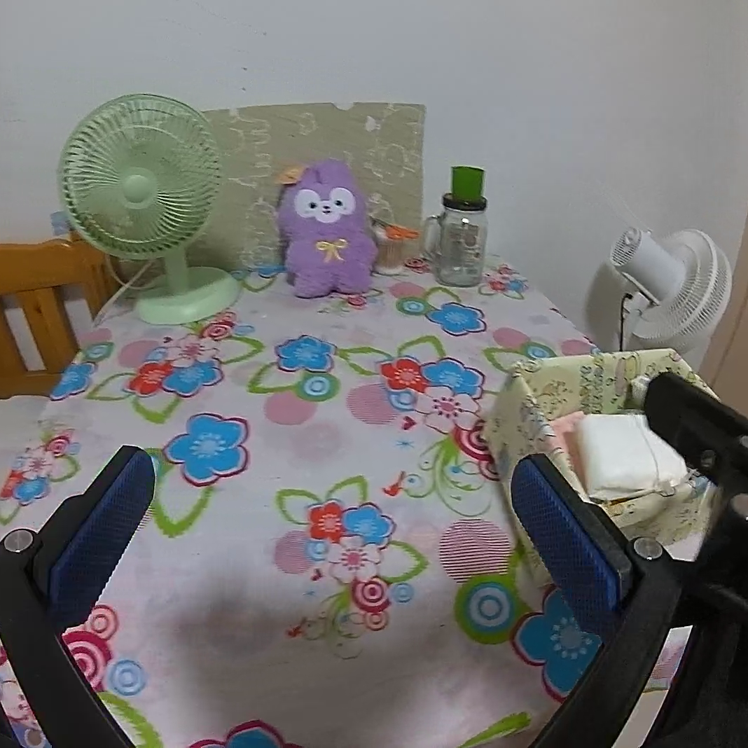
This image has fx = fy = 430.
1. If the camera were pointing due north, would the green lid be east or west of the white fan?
west
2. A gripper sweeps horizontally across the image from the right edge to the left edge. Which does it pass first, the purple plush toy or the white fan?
the white fan
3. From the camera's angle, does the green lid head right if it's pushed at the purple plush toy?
no
